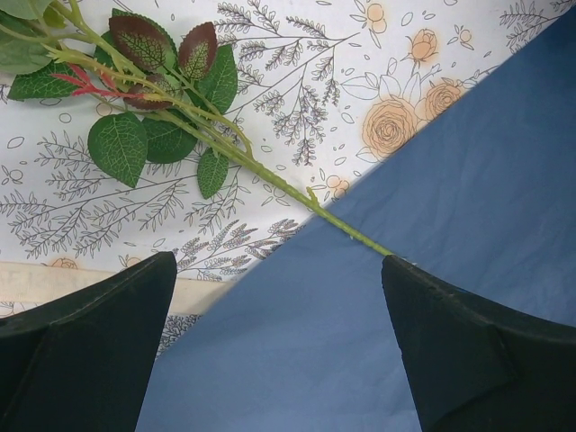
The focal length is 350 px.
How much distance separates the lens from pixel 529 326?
0.244 feet

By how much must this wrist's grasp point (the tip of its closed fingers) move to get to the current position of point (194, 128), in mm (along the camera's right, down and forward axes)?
(-49, -71, 56)

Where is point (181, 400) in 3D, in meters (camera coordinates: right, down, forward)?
(-0.067, 0.122, 0.237)

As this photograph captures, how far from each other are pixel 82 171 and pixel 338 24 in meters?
0.180

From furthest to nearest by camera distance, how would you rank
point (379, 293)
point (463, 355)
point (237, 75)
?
point (379, 293), point (237, 75), point (463, 355)

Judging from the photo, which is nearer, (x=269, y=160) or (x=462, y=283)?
(x=269, y=160)

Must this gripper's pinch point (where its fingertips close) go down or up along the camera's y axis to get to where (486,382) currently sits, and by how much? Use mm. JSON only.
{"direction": "down", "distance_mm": 17}

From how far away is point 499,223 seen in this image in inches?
10.45

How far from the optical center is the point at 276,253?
0.797ft

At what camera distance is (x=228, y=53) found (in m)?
0.194

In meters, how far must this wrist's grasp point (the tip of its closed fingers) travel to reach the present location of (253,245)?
0.092

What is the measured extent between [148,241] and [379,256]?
16.0 centimetres

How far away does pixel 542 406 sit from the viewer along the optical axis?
6.2cm

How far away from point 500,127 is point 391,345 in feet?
0.590

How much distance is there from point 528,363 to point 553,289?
291 mm

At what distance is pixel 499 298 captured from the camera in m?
0.281

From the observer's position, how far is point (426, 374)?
4.13 inches

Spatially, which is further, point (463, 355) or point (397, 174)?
point (397, 174)

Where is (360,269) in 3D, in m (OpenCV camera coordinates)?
(0.058, 0.036, 0.256)

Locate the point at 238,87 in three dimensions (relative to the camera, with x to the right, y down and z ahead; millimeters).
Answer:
(-26, -80, 214)

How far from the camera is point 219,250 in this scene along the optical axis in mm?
237

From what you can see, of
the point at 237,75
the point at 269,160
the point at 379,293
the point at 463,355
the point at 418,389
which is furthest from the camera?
the point at 379,293

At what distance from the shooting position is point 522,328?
7.1cm

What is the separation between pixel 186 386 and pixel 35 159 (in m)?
0.173

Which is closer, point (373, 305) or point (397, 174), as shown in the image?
point (397, 174)

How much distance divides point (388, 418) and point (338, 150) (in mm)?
226

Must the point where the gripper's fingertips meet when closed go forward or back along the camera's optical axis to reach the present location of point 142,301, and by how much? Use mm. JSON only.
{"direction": "back", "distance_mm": 35}
